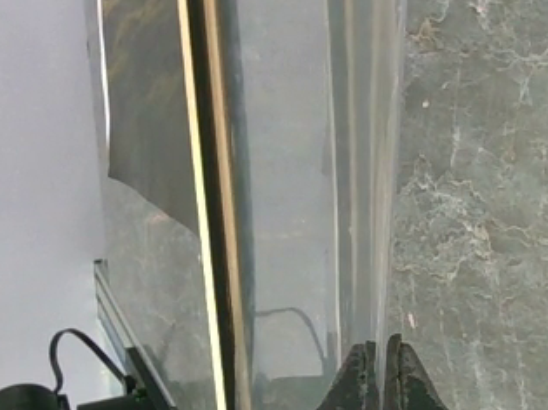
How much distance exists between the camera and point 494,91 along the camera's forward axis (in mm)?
204

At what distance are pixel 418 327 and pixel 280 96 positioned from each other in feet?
0.456

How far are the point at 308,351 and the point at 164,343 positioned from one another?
32.1 centimetres

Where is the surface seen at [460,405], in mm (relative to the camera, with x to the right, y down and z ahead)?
(60, 65, 233)

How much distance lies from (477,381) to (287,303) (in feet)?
0.504

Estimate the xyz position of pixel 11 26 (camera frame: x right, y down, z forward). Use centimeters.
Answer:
(-26.8, -18.4, 85.5)

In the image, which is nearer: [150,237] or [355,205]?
[355,205]

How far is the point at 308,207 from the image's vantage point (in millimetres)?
331

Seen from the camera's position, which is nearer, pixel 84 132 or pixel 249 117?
pixel 249 117

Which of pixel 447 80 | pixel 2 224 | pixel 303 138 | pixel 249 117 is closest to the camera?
pixel 447 80

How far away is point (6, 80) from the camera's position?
868 millimetres

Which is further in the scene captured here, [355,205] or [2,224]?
[2,224]

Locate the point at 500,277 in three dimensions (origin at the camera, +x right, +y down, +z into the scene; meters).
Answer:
(0.065, 0.020, 0.208)

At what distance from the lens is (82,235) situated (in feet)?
3.090

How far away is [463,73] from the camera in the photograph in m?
0.216

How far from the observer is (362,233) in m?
0.285

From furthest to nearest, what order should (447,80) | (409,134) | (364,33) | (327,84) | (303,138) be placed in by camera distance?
(303,138)
(327,84)
(364,33)
(409,134)
(447,80)

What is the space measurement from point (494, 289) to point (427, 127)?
0.058 m

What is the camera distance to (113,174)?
0.735 m

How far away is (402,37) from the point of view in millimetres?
247

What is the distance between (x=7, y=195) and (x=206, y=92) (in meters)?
0.548

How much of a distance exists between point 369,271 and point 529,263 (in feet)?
0.312

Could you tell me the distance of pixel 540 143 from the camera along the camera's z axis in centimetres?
18.8
